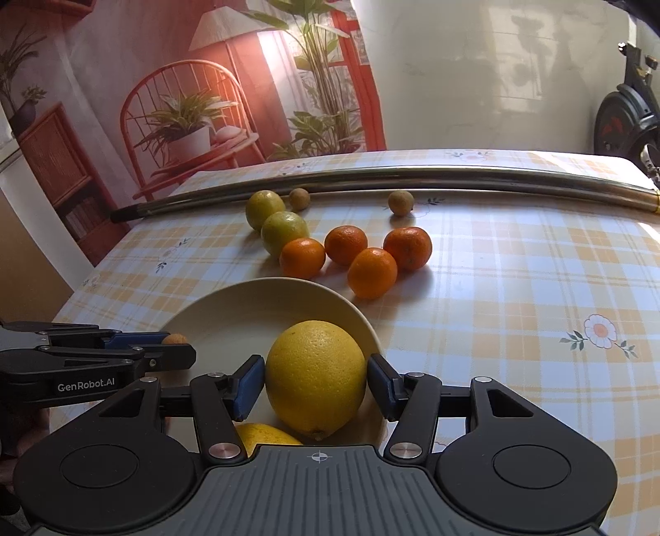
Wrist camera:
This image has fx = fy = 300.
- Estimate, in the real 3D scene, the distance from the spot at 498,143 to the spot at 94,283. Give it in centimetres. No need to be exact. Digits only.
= 152
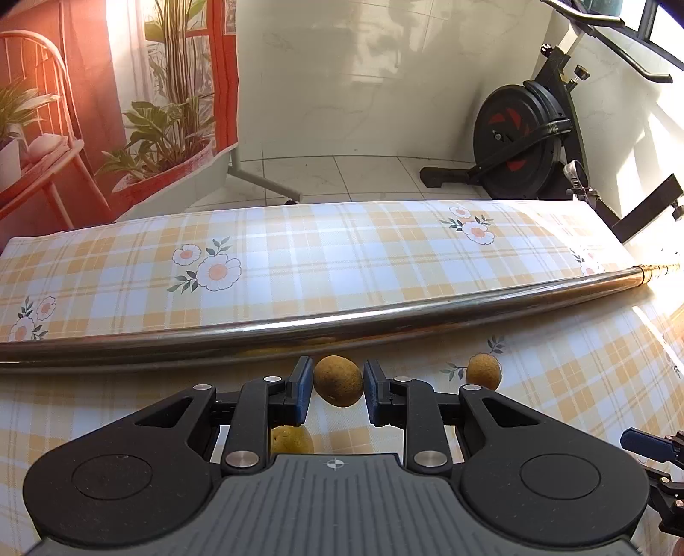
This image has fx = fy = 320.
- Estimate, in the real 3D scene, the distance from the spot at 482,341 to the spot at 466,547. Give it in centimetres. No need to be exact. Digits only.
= 22
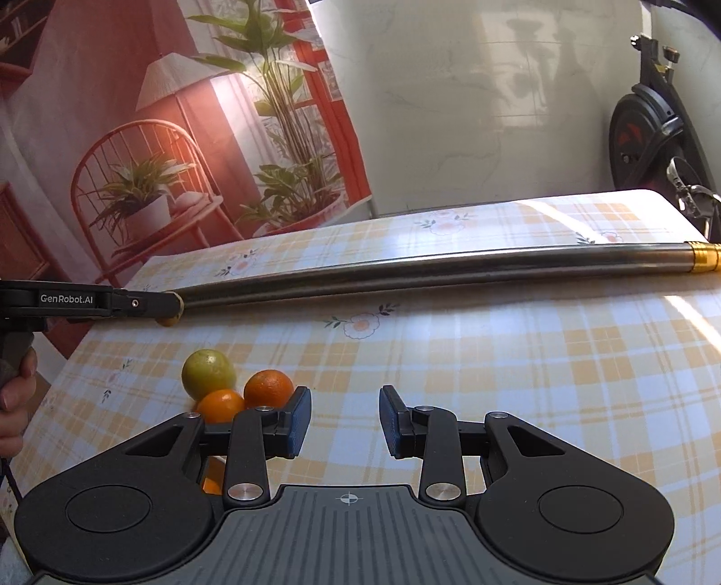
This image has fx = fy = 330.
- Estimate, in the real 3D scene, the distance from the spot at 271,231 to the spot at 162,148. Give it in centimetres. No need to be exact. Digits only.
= 44
